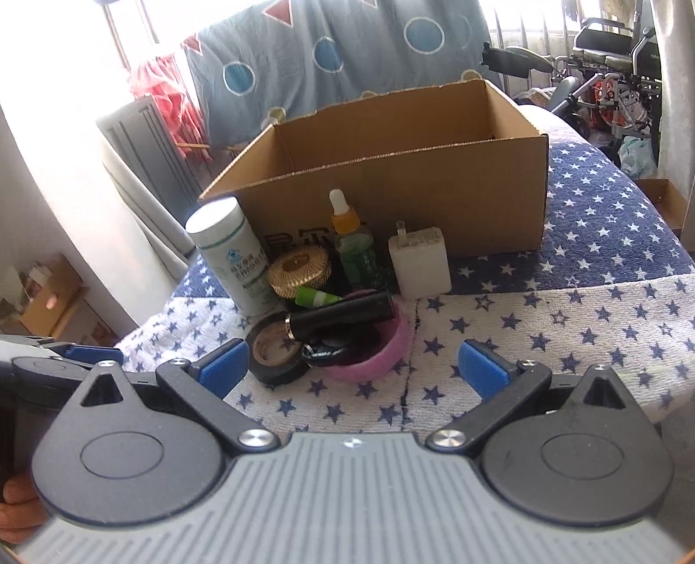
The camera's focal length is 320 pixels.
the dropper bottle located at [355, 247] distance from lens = 28 centimeters
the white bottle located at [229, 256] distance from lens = 28 centimeters
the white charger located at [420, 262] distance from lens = 26 centimeters
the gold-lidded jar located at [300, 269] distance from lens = 29 centimeters
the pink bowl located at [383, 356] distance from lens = 23 centimeters
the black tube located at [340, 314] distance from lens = 24 centimeters
